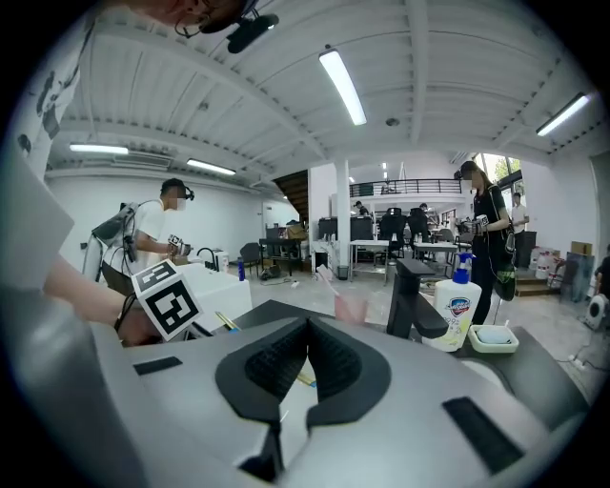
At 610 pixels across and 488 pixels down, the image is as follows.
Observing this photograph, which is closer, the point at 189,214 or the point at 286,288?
the point at 286,288

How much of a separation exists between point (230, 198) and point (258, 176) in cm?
130.1

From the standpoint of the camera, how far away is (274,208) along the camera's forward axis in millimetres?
6043

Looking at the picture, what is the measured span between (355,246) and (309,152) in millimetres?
2700

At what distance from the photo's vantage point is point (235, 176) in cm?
436.3

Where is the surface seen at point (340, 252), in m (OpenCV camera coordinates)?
(0.806, 0.143, 3.366)

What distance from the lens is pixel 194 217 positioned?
3.769m

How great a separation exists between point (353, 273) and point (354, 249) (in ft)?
2.225

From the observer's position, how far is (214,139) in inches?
92.48

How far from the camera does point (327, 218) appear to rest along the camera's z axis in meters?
3.737

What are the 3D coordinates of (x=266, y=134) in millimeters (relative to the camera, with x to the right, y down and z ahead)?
(-853, -2348, 2531)

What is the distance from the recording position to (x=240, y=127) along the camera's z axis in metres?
2.157

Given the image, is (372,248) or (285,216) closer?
(372,248)

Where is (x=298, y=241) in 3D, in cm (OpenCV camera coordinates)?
(-22.4, -12.5, 396.7)

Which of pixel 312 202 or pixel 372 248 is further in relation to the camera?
pixel 312 202

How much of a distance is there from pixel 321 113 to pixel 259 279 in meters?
3.725

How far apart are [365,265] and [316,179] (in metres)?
2.827

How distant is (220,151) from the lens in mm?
2711

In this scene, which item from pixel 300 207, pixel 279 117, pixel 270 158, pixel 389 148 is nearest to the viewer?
pixel 279 117

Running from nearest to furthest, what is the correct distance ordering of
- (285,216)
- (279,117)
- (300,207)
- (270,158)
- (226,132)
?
(279,117)
(226,132)
(270,158)
(300,207)
(285,216)

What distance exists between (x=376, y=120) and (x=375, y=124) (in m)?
0.122

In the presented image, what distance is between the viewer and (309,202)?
156.00 inches

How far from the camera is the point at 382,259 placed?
3.361m
